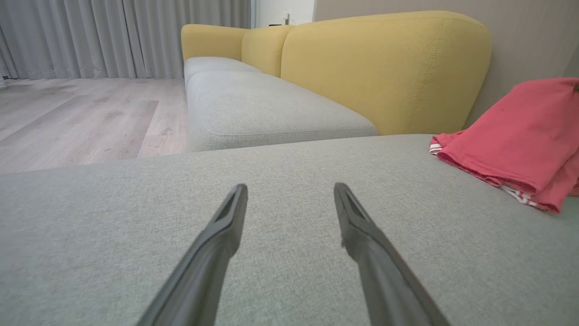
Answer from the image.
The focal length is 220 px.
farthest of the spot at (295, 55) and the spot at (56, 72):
The spot at (56, 72).
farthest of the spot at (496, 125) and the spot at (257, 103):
The spot at (257, 103).
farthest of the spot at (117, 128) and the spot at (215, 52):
The spot at (215, 52).
